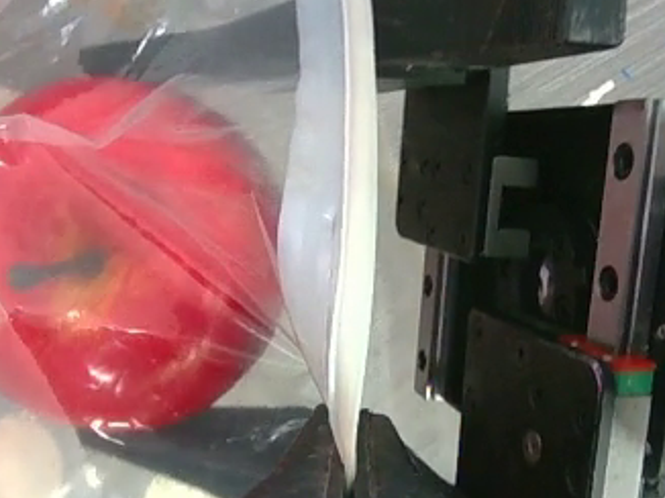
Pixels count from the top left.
The spot at pixel x=645, y=205 or the spot at pixel x=388, y=154: which one is farther away from the camera? Answer: the spot at pixel x=388, y=154
depth of the spot at pixel x=647, y=186
In cm, please. Answer: 12.5 centimeters
Camera distance of the spot at pixel x=498, y=21? In cm, please. Answer: 12.7 centimeters
